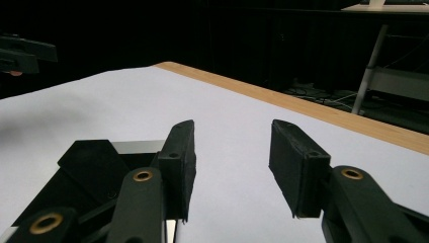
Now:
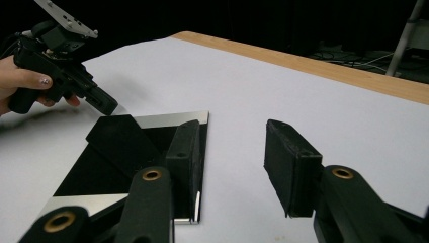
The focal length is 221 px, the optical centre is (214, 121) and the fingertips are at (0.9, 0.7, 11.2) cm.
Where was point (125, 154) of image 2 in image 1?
[100, 180]
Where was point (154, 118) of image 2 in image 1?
[132, 144]
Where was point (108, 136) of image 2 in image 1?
[82, 160]
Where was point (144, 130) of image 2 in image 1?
[121, 155]
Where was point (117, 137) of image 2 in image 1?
[92, 162]
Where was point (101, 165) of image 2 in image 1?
[72, 191]
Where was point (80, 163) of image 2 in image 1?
[48, 188]
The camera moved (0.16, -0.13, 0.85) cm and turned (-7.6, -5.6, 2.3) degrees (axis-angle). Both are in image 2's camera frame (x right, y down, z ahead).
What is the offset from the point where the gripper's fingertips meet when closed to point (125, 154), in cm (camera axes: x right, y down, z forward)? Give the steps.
In image 1: (100, 180)
Lens distortion: small
Without the rotation = (100, 180) rotated by (7.6, 5.6, -2.3) degrees = (130, 151)
Parallax in x = 130 - 125 = 5 px, too small to triangulate
Depth by eye ≈ 25.9 cm
Right of the camera = (x - centre x) * depth / focal length = (125 - 214) * 25.9 / 221 = -10.4 cm
Down from the camera = (y - centre y) * depth / focal length = (154 - 121) * 25.9 / 221 = 3.9 cm
From the fingertips = (right, down, depth) - fingertips = (-10.4, 3.9, 25.9) - (0.9, 0.7, 11.2) = (-11.3, 3.2, 14.7) cm
Would closing now pinch that exact spot? no
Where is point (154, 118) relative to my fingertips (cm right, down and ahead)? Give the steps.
In image 1: (132, 144)
Lens distortion: small
Without the rotation = (132, 144) rotated by (7.6, 5.6, -2.3) degrees = (157, 117)
Parallax in x = 157 - 154 = 3 px, too small to triangulate
Depth by eye ≈ 31.6 cm
Right of the camera = (x - centre x) * depth / focal length = (154 - 214) * 31.6 / 221 = -8.6 cm
Down from the camera = (y - centre y) * depth / focal length = (118 - 121) * 31.6 / 221 = -0.4 cm
From the fingertips = (right, down, depth) - fingertips = (-8.6, -0.4, 31.6) - (0.9, 0.7, 11.2) = (-9.5, -1.1, 20.4) cm
Would closing now pinch that exact spot? no
